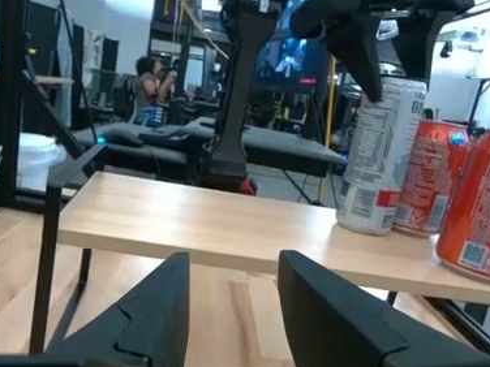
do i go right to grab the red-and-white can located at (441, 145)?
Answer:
Yes
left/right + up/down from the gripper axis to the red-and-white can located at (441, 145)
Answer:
Right: 0.211 metres, then down: 0.039 metres
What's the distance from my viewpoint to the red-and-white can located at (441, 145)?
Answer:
About 0.386 metres
